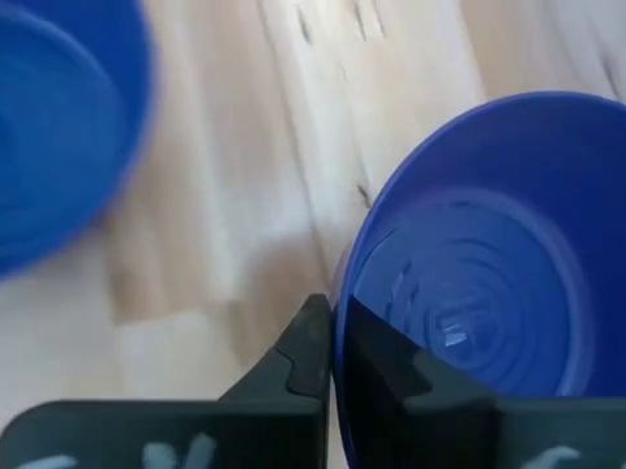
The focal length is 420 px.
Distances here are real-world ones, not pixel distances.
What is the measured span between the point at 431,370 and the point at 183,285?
0.101 metres

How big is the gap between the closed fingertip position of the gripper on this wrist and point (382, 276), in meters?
0.025

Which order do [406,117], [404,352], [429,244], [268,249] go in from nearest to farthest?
[404,352]
[429,244]
[268,249]
[406,117]

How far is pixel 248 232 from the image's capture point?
15.5 centimetres

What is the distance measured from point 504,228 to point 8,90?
169 mm

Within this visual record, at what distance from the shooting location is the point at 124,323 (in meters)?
0.138

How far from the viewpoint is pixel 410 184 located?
0.119m

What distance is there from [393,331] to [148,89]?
112mm

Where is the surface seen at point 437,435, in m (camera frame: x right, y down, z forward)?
(0.014, 0.023, 0.049)

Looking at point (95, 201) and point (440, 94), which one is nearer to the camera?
point (95, 201)

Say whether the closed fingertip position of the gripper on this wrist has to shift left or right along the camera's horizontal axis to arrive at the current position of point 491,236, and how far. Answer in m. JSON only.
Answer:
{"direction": "right", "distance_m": 0.051}

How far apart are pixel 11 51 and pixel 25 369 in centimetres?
10.6

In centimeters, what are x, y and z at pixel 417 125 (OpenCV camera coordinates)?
(4.5, -4.6, 18.3)

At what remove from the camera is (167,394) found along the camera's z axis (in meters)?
0.138

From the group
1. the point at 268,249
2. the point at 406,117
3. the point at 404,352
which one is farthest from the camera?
the point at 406,117

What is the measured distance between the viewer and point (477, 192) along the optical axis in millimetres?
132

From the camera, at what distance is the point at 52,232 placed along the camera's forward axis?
133 millimetres

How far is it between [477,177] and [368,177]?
0.052 meters

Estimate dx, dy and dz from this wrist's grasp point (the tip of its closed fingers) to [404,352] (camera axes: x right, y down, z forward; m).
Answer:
(0.011, 0.001, -0.036)

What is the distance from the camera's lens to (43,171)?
13.5 centimetres

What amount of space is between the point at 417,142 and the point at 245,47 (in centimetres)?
8.1

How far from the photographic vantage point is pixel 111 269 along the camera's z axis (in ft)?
0.458

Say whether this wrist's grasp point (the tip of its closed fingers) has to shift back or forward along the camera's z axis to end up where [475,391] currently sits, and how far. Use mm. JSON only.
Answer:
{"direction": "back", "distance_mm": 48}

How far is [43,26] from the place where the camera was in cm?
13.9

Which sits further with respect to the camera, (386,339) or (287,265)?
(287,265)

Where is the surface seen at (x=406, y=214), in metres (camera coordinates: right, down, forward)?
(0.028, -0.006, 0.128)
